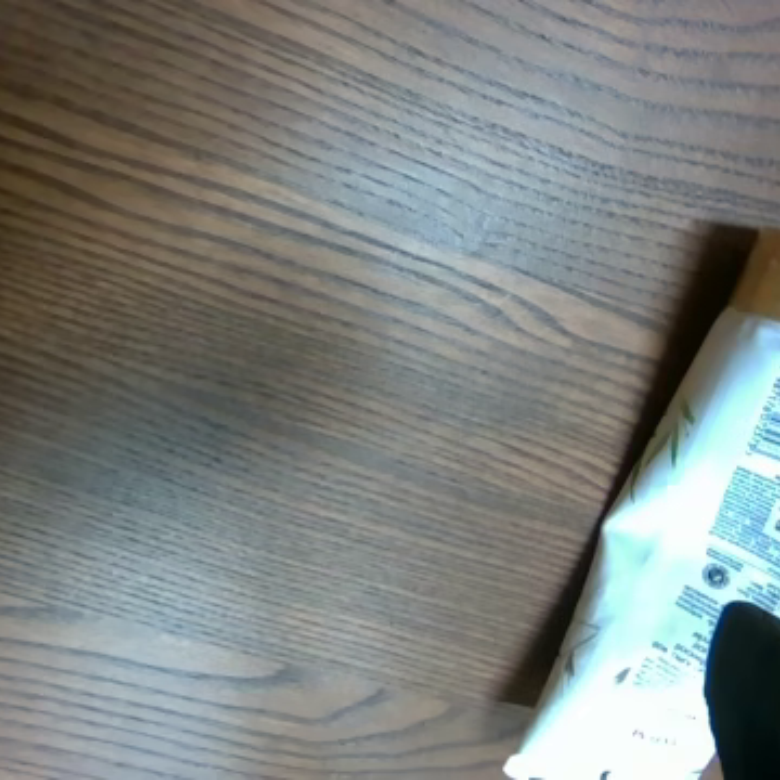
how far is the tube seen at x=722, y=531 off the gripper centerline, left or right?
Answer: right: 13.7 cm
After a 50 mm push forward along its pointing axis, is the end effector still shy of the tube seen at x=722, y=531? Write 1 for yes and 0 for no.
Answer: 1
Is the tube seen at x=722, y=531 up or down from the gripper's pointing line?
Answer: down
